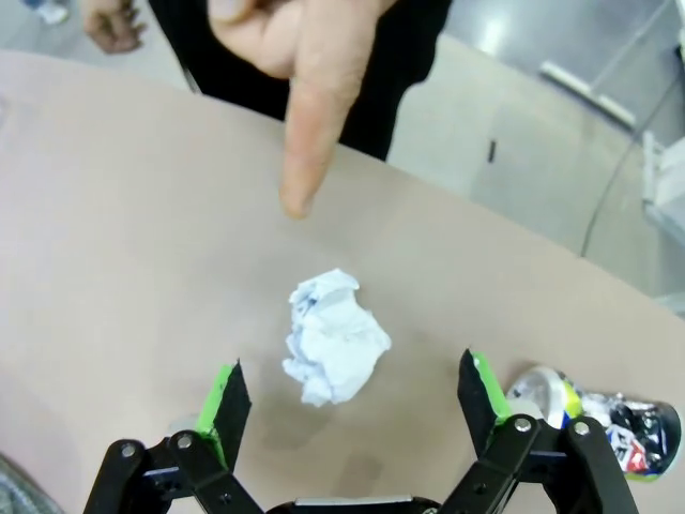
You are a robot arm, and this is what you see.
<question>Please tell me the depth of point <184, 328> as seen from the camera. I need it in cm. Number only.</question>
<answer>19.6</answer>
<question>Please tell me the depth of point <67, 269> as seen from the camera. I need it in cm. Number only.</question>
<answer>19.9</answer>
<question>Please tell me the depth of point <451, 308> as seen from the camera. I need it in cm. Number only.</question>
<answer>20.5</answer>
<question>Please tell me the depth of point <569, 76> as seen from the camera. I need it in cm. Number only.</question>
<answer>127.7</answer>
<question>Please tell me the depth of point <517, 110> as seen from the camera. I need it in cm. Number only.</question>
<answer>127.8</answer>
<question>Please tell me the depth of point <390, 392> as seen from the camera. I need it in cm. Number only.</question>
<answer>19.5</answer>
